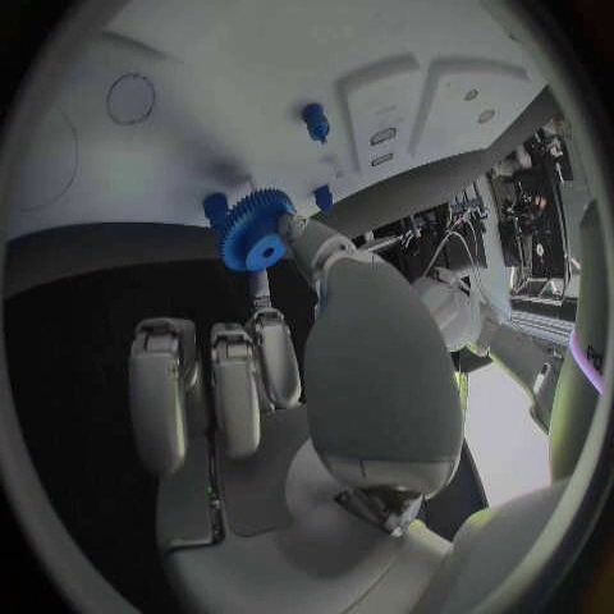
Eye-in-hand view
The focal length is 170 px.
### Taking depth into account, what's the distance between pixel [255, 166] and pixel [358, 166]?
Around 11.6 centimeters.

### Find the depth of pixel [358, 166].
Around 16.4 centimeters.

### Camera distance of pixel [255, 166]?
Around 12.1 centimeters.

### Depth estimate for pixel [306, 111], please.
Around 8.5 centimeters.

